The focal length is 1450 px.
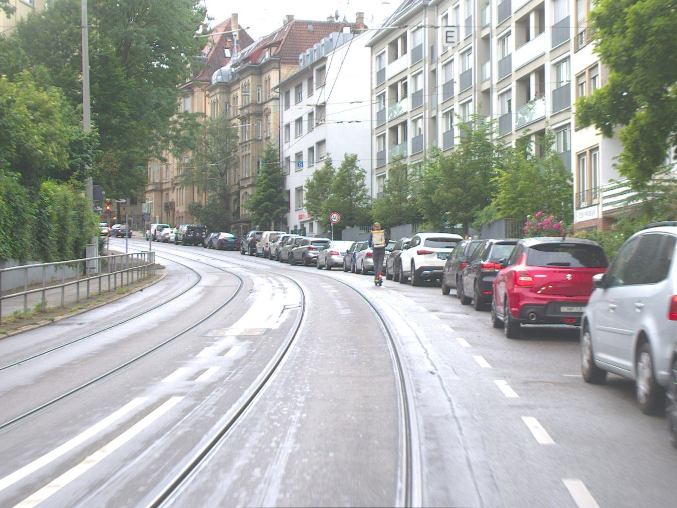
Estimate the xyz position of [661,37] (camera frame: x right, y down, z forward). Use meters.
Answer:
(4.64, -3.08, 20.78)

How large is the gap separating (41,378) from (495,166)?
49.6 meters

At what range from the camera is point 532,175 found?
5891 centimetres

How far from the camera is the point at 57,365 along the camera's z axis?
1736cm

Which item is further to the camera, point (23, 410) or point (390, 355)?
point (390, 355)

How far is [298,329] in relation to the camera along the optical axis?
76.2 ft

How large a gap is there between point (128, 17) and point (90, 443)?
233 ft

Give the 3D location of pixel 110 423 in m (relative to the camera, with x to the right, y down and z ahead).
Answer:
(-1.87, 1.38, 11.89)

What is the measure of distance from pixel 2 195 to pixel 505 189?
34.0 meters

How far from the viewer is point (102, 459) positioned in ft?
32.6

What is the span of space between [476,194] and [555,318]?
42797mm

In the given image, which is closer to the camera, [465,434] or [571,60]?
[465,434]

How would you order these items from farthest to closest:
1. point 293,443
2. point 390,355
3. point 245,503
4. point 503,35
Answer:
point 503,35 → point 390,355 → point 293,443 → point 245,503

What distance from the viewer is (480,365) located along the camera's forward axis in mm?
16948

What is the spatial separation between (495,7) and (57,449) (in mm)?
68273

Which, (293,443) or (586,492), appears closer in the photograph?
(586,492)

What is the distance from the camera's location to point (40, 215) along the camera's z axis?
37437 millimetres

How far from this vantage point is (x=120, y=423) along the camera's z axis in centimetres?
1189

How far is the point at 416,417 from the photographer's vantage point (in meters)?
11.9

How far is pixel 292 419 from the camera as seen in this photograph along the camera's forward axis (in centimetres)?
1176

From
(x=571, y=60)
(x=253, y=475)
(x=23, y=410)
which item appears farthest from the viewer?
(x=571, y=60)

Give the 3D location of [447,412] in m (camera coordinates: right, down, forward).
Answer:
(0.90, 1.32, 12.09)

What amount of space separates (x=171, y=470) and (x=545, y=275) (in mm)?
12233
